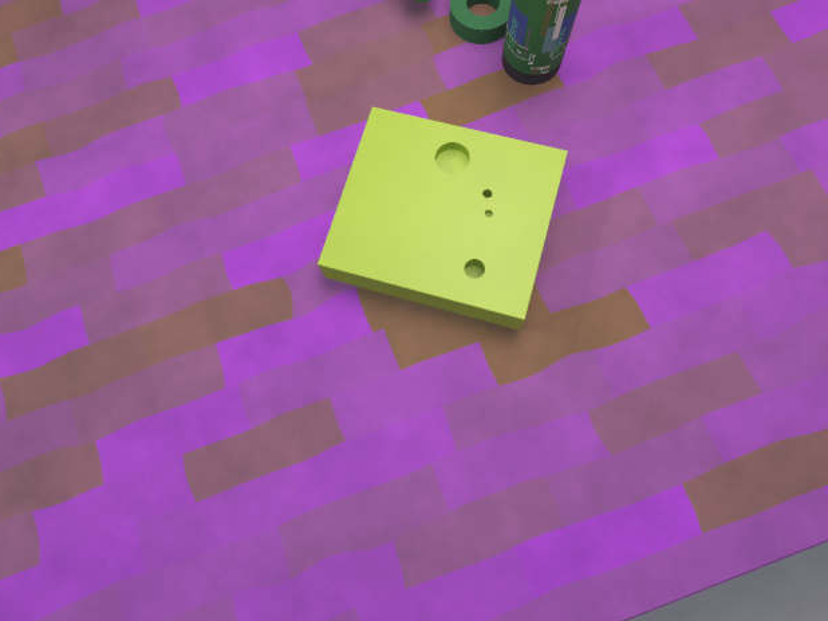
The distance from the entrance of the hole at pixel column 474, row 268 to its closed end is 0.016 m.
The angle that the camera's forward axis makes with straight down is 15 deg.
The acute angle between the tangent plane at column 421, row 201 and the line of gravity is 90 deg.
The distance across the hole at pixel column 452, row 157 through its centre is 0.030 m.
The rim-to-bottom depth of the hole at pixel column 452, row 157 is 0.012 m.
